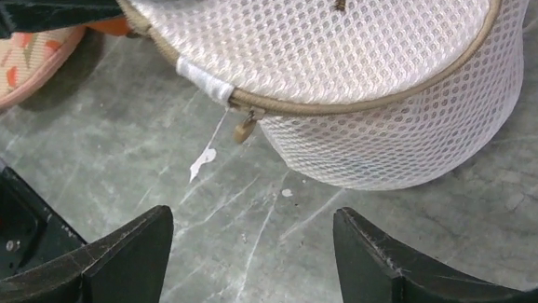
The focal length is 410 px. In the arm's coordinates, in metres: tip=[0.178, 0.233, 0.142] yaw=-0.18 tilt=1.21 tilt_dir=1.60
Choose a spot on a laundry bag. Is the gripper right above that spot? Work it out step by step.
Laundry bag: pixel (352, 40)
Where the gripper would land: (359, 245)
Offset right in the picture: about 0.037 m
Offset up in the picture: about 0.071 m
Picture right, in the arm's axes = (cos(yaw), sin(yaw)) = (cos(-0.18), sin(-0.18)) = (0.984, -0.179)
Picture up, in the arm's axes = (-sin(yaw), cos(yaw)) = (0.179, 0.984)
Move = offset right * picture right + offset up * picture up = 0.037 * (0.984, -0.179) + 0.071 * (0.179, 0.984) = (0.049, 0.063) m
Target = tip + move = (0.178, 0.233) + (0.049, 0.063) = (0.227, 0.296) m
Distance to move = sqrt(0.049^2 + 0.063^2) = 0.080 m
Lined up (within 0.02 m)? 0.080 >= 0.02, so no
